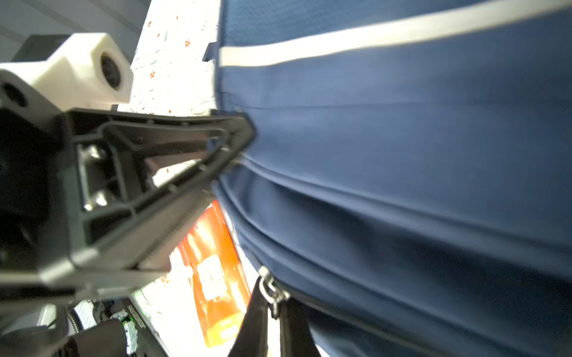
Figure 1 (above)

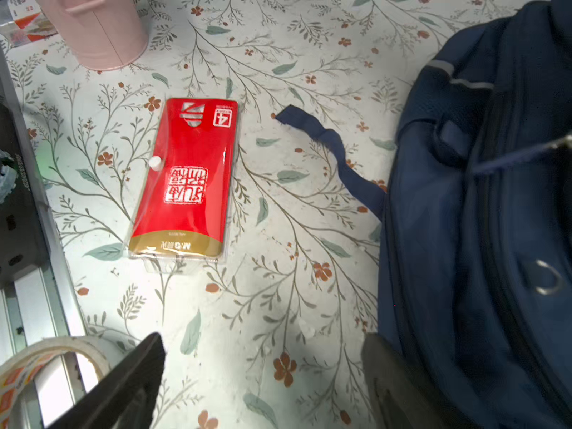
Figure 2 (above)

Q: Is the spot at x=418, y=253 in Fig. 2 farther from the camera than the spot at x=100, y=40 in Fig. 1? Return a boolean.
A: True
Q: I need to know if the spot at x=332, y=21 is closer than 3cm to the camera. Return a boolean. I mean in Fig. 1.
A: False
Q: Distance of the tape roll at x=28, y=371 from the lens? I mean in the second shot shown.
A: About 15.5cm.
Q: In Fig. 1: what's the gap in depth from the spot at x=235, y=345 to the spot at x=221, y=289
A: About 16.3cm.
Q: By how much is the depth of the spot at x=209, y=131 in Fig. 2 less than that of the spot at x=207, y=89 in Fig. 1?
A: 3.8cm.
